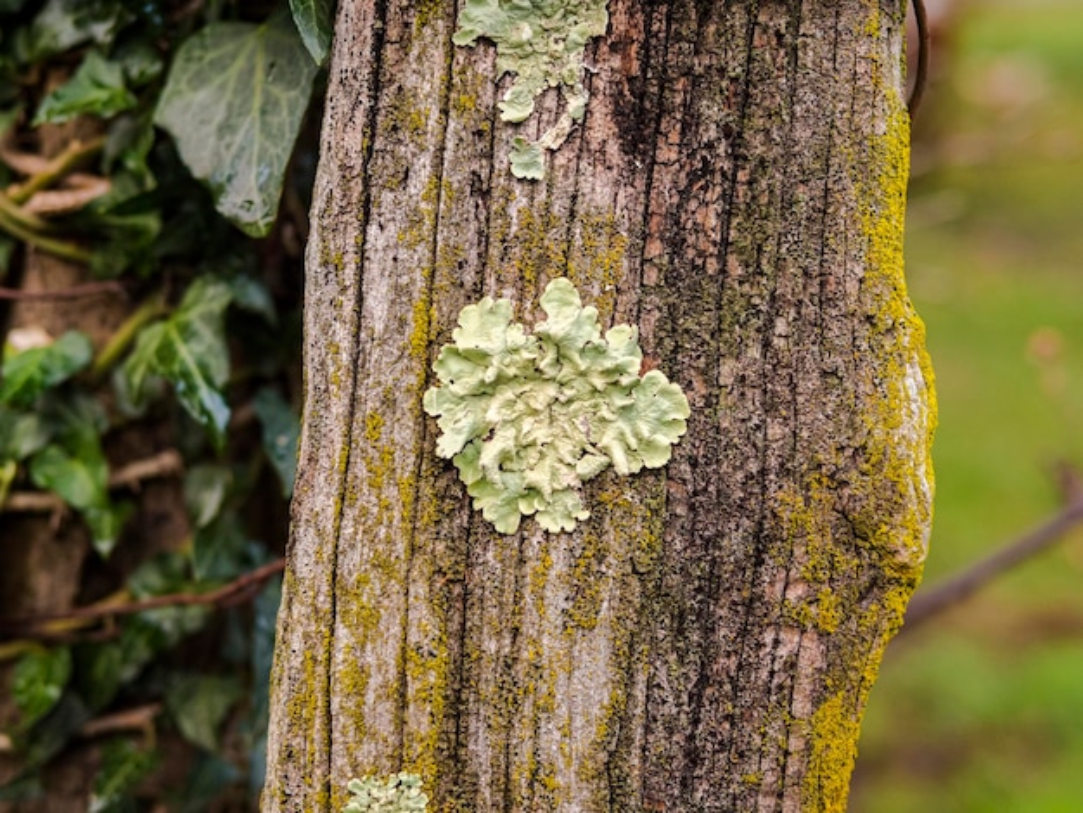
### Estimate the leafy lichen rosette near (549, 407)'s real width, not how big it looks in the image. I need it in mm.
49

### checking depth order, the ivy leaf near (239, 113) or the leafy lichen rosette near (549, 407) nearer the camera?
leafy lichen rosette

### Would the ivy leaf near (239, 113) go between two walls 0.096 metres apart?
yes

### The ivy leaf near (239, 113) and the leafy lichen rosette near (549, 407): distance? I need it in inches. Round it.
5

